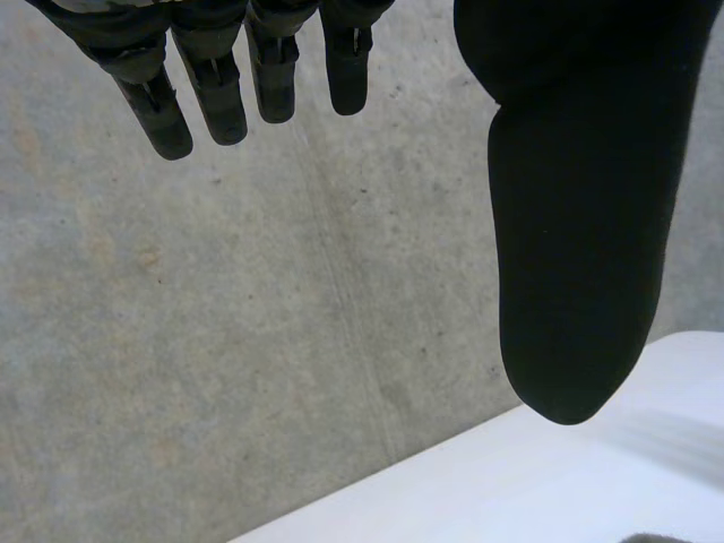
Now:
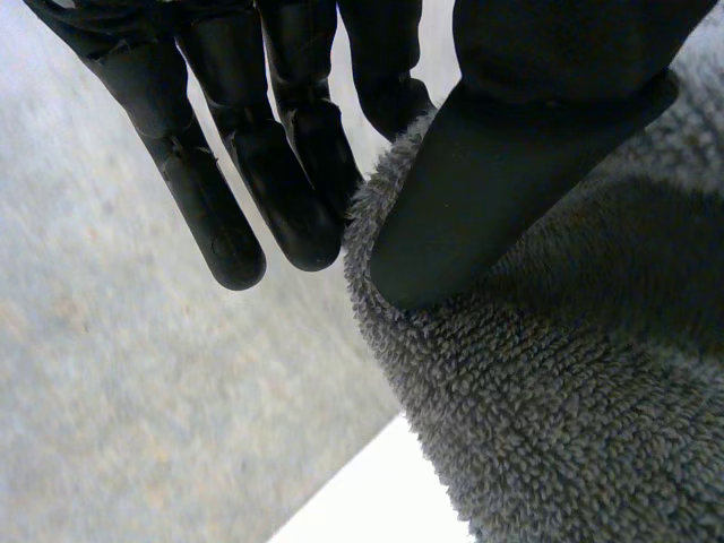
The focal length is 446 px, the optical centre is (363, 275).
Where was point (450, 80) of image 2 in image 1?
hidden
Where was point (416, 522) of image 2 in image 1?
out of view
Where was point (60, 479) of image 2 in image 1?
[88, 407]
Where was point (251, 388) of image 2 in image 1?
[279, 388]
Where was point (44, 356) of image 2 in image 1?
[116, 294]
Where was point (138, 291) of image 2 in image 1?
[215, 265]
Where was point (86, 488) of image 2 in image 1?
[107, 424]
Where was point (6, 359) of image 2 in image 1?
[84, 284]
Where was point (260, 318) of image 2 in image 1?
[310, 327]
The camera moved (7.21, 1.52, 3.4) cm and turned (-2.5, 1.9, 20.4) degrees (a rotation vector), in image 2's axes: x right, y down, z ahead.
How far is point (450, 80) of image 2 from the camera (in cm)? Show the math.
In image 1: hidden, so can't triangulate
Depth by eye ~ 76.9 cm
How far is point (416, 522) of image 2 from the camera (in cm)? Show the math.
In image 1: out of view, so can't triangulate
Depth by eye ~ 47.8 cm
